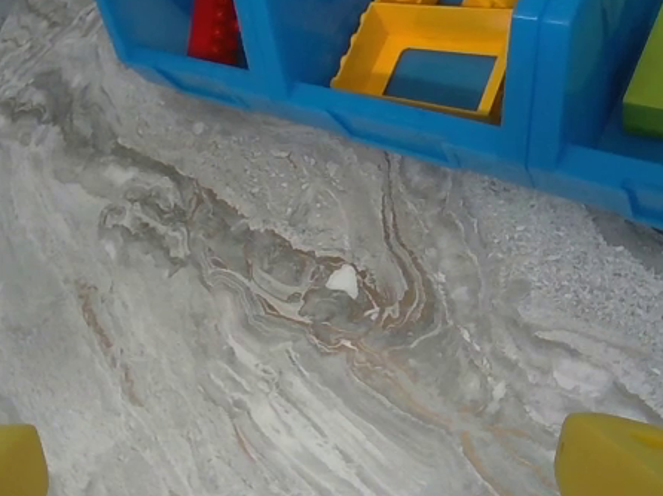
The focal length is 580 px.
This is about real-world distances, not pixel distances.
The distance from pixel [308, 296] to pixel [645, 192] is 18.7 centimetres.
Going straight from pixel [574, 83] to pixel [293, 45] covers 15.2 centimetres.
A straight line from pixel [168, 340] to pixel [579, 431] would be 33.3 centimetres long.
